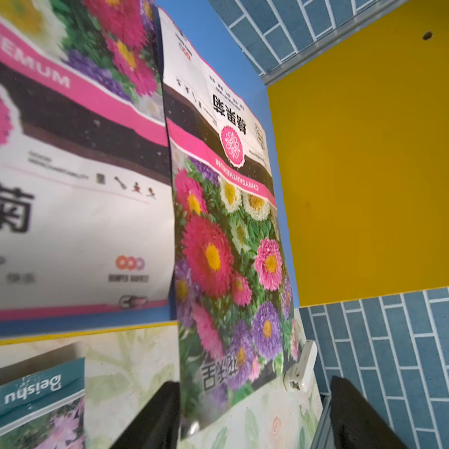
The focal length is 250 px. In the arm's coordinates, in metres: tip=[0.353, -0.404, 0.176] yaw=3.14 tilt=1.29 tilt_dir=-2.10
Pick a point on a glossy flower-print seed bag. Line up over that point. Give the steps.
Glossy flower-print seed bag: pixel (226, 252)
Where the gripper would land: (221, 384)
Error right in the image ~ -0.002 m
Error up in the image ~ 0.054 m
Image right, in the arm's axes = (cos(yaw), sin(yaw)) = (cos(3.14), sin(3.14)) = (-1.000, 0.002)
Image up, in the arm's axes = (-sin(yaw), cos(yaw)) = (-0.002, -1.000)
Move = error right * image right + error up * image up = -0.002 * (-1.000, 0.002) + 0.054 * (-0.002, -1.000) = (0.002, -0.054) m
Goal = tip + move = (0.353, -0.404) + (0.002, -0.054) = (0.355, -0.458) m
Distance to move = sqrt(0.002**2 + (-0.054)**2) = 0.054 m
Lined up before the move (within 0.02 m)? 0.054 >= 0.02, so no
